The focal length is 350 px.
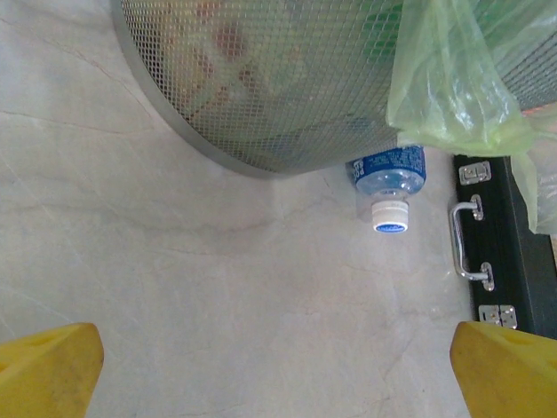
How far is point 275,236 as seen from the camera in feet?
0.850

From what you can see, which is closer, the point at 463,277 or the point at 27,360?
the point at 27,360

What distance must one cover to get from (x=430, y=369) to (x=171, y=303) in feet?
1.004

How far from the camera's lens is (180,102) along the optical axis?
190 millimetres

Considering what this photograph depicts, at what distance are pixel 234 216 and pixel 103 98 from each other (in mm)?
105

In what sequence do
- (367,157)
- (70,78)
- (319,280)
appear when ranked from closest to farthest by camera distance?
(70,78) → (319,280) → (367,157)

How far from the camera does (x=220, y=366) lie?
20.8 cm

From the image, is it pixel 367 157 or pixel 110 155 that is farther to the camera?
pixel 367 157

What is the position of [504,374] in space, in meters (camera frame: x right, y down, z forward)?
(0.049, 0.036, 0.075)

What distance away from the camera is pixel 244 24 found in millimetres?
141

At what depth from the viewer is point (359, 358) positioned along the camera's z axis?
29.5 centimetres

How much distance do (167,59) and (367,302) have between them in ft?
0.836

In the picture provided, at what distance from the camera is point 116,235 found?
18.2 cm

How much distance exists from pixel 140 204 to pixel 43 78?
7.9cm

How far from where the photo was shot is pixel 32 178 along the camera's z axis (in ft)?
0.530

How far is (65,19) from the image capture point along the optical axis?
0.186 metres

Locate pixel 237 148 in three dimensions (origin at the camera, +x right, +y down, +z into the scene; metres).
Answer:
(-0.024, -0.035, 0.203)

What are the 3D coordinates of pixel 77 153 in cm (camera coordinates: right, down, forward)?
(-10.4, -2.8, 17.7)

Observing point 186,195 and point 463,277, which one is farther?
point 463,277

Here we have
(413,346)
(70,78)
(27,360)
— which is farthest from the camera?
(413,346)

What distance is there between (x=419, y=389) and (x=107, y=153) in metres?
0.353

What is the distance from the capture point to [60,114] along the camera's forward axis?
0.176 metres

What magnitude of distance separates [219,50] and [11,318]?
5.82 inches
